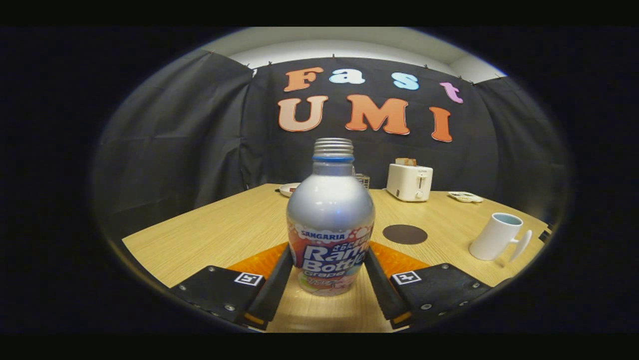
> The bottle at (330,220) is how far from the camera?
Maybe 9.6 cm.
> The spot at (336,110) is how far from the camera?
Maybe 87.3 cm.
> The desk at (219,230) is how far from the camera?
Maybe 29.0 cm.
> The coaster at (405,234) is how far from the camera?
Maybe 31.4 cm.
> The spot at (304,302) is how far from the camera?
Maybe 13.0 cm.
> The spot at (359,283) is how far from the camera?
Maybe 16.5 cm.
